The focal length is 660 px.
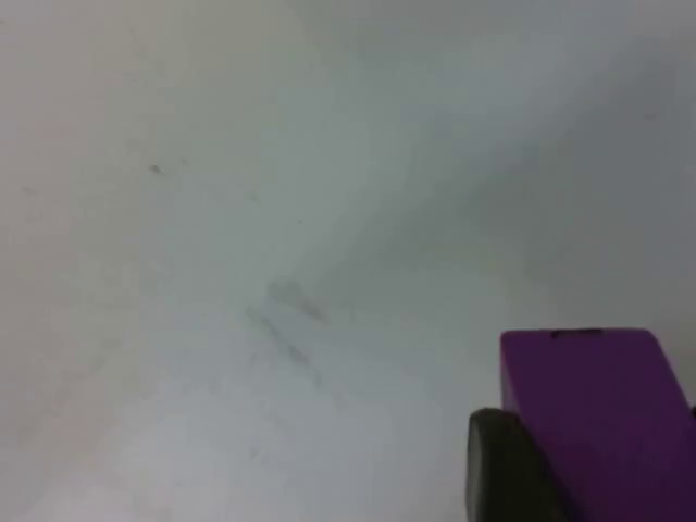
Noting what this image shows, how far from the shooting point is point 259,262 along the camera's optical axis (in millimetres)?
188

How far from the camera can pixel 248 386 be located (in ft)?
0.631

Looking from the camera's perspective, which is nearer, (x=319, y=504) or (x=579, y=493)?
(x=579, y=493)

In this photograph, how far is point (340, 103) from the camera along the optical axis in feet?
0.607

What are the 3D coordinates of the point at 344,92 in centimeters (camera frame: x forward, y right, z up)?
(18.5, -0.1, 5.2)

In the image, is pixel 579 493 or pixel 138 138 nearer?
pixel 579 493

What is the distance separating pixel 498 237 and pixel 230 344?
8.3 cm

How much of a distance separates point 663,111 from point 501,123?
0.046 meters

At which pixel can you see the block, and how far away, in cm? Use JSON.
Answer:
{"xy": [593, 419], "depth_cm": 11.4}

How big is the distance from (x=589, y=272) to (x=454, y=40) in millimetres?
77

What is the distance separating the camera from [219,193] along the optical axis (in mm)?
185

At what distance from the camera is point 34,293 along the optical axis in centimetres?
18.5

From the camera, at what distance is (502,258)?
19.3 cm

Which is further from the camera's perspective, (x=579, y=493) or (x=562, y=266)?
(x=562, y=266)

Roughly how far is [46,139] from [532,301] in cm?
14.3

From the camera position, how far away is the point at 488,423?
0.109 meters

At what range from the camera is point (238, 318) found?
0.623 feet

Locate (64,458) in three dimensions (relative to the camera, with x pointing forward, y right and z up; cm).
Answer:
(19.1, -8.1, -5.1)
